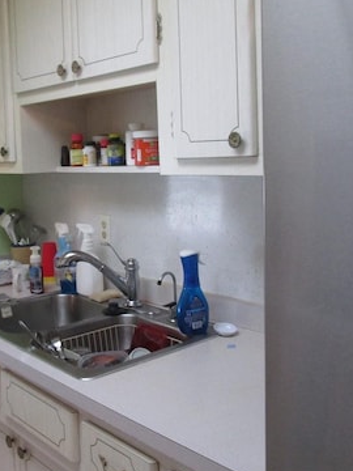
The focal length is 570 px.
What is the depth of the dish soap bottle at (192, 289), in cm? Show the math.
Endpoints: (192, 250), (192, 337)
Real span ≈ 23.8 cm
Span in pixels = 337 - 250 = 87 px
Distance from the camera = focal length · real span / span in pixels = 570 · 23.8 / 87 = 155.9 cm
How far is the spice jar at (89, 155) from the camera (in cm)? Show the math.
Endpoints: (89, 141), (90, 166)
Real span ≈ 8.7 cm
Span in pixels = √((90 - 89)² + (166 - 141)²) = 25 px
Distance from the camera = focal length · real span / span in pixels = 570 · 8.7 / 25 = 198.4 cm
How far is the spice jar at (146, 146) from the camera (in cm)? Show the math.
Endpoints: (145, 130), (145, 166)
Real span ≈ 10.6 cm
Span in pixels = 166 - 130 = 36 px
Distance from the camera = focal length · real span / span in pixels = 570 · 10.6 / 36 = 167.8 cm
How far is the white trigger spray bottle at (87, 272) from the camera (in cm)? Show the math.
Endpoints: (89, 224), (90, 296)
Real span ≈ 25.9 cm
Span in pixels = √((90 - 89)² + (296 - 224)²) = 72 px
Distance from the camera = focal length · real span / span in pixels = 570 · 25.9 / 72 = 205.0 cm
